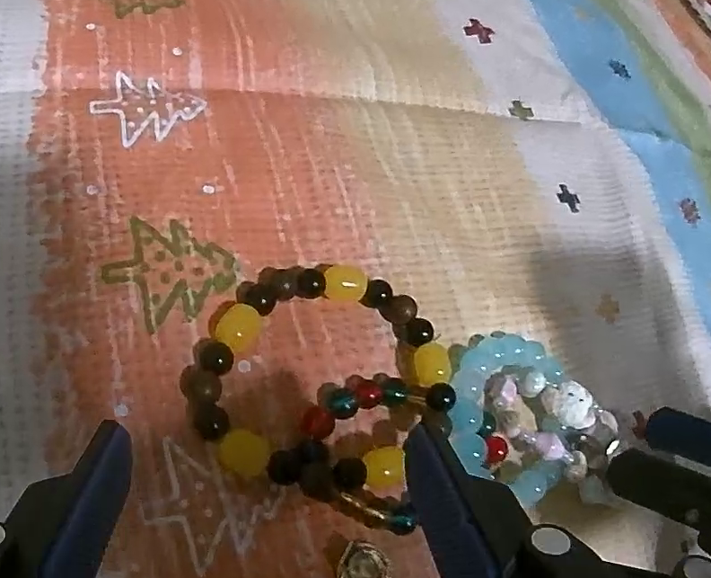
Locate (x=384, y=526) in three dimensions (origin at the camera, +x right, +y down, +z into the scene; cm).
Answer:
(1.1, 7.1, 15.5)

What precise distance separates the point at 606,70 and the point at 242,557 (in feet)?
1.28

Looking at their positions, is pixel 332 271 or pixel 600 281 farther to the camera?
pixel 600 281

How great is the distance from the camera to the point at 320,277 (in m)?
0.18

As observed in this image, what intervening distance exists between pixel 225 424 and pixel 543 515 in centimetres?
11.9

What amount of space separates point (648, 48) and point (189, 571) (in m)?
0.55

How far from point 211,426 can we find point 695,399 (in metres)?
0.24

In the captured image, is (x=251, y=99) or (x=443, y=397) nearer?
(x=443, y=397)

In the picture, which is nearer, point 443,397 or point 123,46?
point 443,397

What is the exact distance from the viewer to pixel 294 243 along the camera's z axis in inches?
7.27

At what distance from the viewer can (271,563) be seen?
0.14 meters

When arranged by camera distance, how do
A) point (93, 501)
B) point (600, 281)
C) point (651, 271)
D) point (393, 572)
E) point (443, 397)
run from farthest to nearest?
point (651, 271)
point (600, 281)
point (443, 397)
point (393, 572)
point (93, 501)

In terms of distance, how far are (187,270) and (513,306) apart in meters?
0.13

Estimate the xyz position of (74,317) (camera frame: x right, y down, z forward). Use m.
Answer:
(-0.079, 0.008, 0.142)

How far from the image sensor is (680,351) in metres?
0.25

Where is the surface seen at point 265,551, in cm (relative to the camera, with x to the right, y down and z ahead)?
(-2.3, 7.2, 13.8)

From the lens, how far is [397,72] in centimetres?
25.2

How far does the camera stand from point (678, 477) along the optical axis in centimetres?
15.9

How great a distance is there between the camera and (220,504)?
0.454ft

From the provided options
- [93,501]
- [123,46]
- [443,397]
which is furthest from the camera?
[123,46]

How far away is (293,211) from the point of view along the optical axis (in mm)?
191

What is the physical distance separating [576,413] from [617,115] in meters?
0.23

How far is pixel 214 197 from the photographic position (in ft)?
0.59
